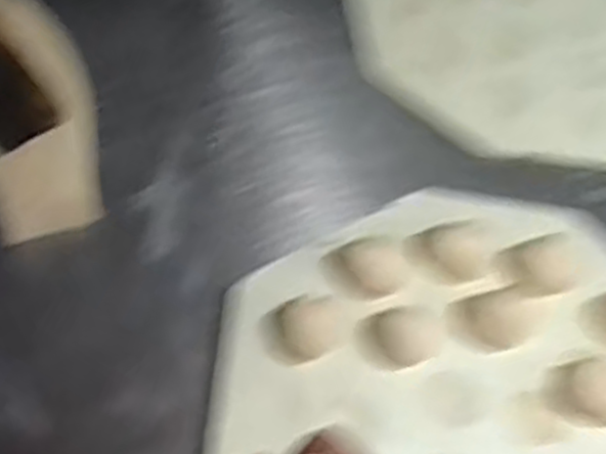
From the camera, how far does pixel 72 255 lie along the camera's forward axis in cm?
67.2

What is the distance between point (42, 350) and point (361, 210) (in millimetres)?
299

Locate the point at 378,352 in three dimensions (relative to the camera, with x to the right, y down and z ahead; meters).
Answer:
(0.053, 0.097, 0.654)

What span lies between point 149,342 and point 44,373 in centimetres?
8.8

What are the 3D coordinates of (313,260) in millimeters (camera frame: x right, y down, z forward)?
(5, 27, 675)

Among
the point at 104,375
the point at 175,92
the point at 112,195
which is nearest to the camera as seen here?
the point at 104,375

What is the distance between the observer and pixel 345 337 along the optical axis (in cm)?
65.1

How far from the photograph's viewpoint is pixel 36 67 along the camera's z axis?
0.71 m

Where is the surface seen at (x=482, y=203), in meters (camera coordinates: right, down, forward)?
(0.140, -0.018, 0.729)

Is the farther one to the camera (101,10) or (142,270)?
(101,10)

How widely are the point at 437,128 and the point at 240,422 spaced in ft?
1.09

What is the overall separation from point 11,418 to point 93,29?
0.39 m

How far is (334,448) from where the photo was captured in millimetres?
399

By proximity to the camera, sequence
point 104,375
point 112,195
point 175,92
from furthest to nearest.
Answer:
point 175,92 → point 112,195 → point 104,375

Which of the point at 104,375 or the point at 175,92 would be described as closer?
the point at 104,375

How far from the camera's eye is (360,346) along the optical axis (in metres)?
0.65

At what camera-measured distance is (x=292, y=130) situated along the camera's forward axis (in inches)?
30.53

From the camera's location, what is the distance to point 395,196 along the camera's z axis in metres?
0.75

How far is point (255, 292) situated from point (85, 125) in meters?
0.22

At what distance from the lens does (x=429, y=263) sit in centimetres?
69.8

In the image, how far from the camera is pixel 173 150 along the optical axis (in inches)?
29.27

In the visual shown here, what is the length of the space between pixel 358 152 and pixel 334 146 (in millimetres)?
22
